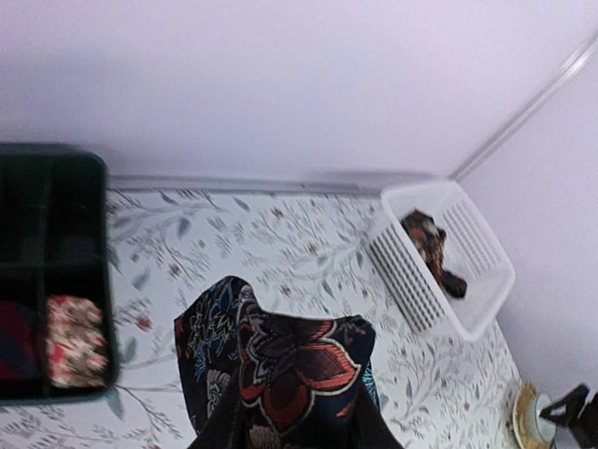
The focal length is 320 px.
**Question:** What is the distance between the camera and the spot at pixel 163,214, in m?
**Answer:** 0.385

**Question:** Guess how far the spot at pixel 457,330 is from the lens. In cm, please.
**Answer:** 37.8

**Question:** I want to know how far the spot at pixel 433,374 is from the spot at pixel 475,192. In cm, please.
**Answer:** 50.3

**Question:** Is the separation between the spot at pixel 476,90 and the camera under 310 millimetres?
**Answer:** no

